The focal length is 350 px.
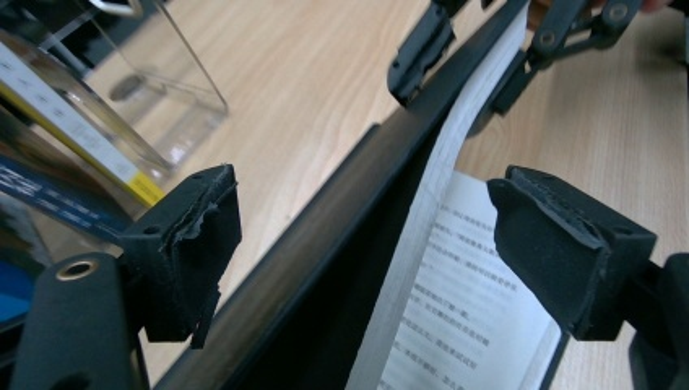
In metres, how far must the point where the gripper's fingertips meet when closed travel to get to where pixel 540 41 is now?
0.095

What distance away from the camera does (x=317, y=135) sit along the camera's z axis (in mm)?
297

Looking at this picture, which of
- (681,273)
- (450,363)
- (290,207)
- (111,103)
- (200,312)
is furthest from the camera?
(111,103)

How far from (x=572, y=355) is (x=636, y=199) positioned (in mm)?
106

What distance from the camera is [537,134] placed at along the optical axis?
251 mm

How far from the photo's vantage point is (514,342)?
0.183 metres

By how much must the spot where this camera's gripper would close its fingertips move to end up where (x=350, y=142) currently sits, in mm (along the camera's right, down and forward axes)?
(-5, -49, 172)

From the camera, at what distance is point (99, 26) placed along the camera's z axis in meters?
0.327

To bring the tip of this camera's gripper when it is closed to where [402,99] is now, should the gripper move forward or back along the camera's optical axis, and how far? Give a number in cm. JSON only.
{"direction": "forward", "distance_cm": 4.8}

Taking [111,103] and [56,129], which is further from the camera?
[111,103]

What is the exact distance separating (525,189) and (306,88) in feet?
0.914

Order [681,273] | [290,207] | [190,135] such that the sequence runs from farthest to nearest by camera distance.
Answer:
[190,135], [290,207], [681,273]

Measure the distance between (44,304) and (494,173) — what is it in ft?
0.793

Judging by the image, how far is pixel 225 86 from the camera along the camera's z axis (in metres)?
0.366

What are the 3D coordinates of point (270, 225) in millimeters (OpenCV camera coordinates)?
(-53, 22, 257)

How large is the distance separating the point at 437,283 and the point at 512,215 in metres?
0.125

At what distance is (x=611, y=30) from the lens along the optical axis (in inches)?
5.00

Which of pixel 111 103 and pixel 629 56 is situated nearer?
pixel 629 56

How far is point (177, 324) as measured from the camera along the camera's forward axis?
73mm

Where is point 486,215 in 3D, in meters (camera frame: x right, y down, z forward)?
(0.091, 0.013, 0.223)

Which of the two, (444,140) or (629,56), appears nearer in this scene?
(444,140)

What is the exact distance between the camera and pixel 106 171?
9.29 inches

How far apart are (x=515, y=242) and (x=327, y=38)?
1.123ft

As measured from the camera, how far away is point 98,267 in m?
0.065

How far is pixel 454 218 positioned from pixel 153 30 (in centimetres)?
28.1

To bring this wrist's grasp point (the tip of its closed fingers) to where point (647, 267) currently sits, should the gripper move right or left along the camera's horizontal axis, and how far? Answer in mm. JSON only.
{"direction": "right", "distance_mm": 47}

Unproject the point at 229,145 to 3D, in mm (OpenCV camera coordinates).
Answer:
(-101, -44, 314)
